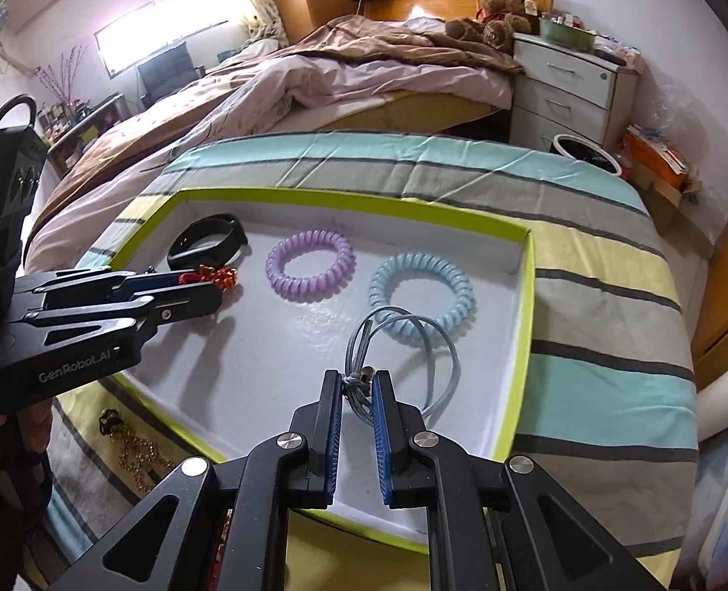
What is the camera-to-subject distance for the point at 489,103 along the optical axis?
851mm

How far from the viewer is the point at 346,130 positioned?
30.2cm

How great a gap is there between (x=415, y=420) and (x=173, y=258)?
19.2 centimetres

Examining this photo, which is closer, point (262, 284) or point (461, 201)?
point (262, 284)

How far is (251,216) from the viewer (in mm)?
217

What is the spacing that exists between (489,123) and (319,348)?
1313 millimetres

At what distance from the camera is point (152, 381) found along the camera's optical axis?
5.94 inches

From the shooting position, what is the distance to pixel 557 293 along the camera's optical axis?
152 mm

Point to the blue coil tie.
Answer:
[421, 292]

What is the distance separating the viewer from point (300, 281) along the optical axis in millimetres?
171

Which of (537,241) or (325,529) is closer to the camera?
(325,529)

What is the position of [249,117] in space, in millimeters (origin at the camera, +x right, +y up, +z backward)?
(-252, 403, -576)

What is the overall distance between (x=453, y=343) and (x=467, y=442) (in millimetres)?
48

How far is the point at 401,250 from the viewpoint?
18.1cm

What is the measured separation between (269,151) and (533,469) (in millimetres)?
349

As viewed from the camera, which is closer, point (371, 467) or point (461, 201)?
point (371, 467)

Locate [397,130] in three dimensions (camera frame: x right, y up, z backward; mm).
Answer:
(101, 485, -812)

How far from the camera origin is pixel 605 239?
0.561 feet
